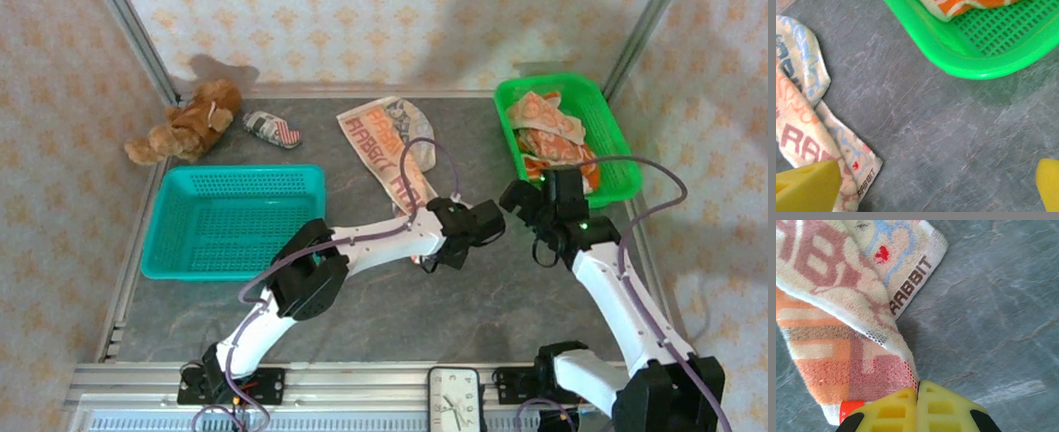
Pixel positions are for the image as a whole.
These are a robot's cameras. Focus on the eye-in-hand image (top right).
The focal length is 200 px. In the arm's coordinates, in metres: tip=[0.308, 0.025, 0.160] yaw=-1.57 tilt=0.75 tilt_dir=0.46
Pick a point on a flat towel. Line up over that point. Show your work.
Flat towel: at (805, 116)
Going straight down, the gripper lands at: (986, 149)
Offset right in the image ~ -0.265 m
Offset up in the image ~ 0.046 m
Image right, in the arm's axes = (cos(yaw), sin(yaw)) = (cos(-1.57), sin(-1.57)) = (0.001, -1.000)
Image up, in the arm's axes = (-sin(yaw), cos(yaw)) = (1.000, 0.001)
Move = offset right * image right + offset up * image up = -0.265 * (0.001, -1.000) + 0.046 * (1.000, 0.001) = (0.046, 0.265) m
New position = tip + move = (0.308, 0.025) + (0.046, 0.265) = (0.354, 0.290) m
Length of the move = sqrt(0.046**2 + 0.265**2) = 0.269 m
Already lined up (within 0.02 m)? 0.269 >= 0.02, so no
